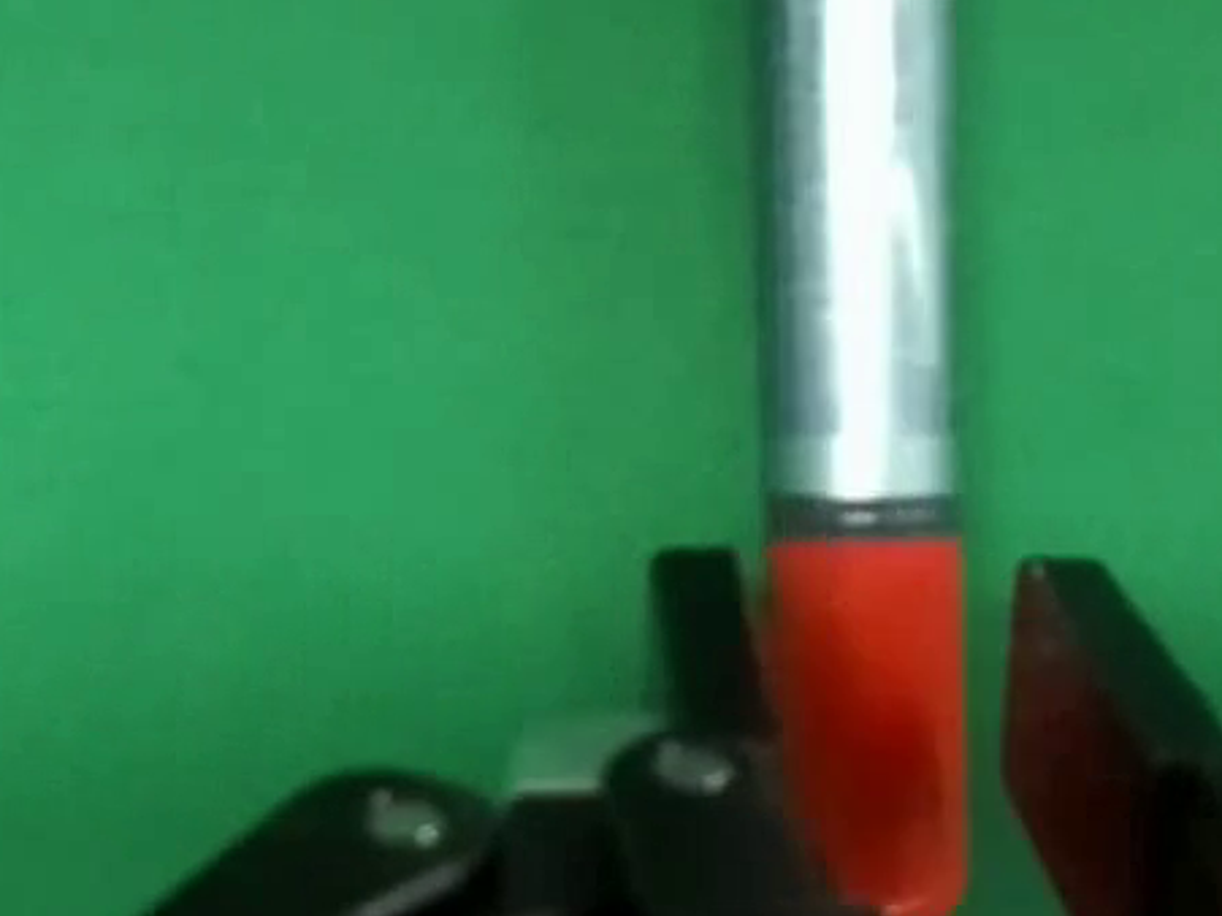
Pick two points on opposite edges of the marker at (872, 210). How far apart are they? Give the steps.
Real span ~ 1.6 cm
Edges: (765, 212), (947, 210)
Apparent span = sqrt((947 - 765)**2 + (212 - 210)**2) = 182 px
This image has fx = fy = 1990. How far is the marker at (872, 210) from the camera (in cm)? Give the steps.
Depth = focal length * real span / apparent span = 1990 * 1.6 / 182 = 17.5 cm
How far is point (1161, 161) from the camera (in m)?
0.193
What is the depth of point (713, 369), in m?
0.192
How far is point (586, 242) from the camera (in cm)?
19.1
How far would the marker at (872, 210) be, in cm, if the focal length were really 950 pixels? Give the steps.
Depth = focal length * real span / apparent span = 950 * 1.6 / 182 = 8.4 cm
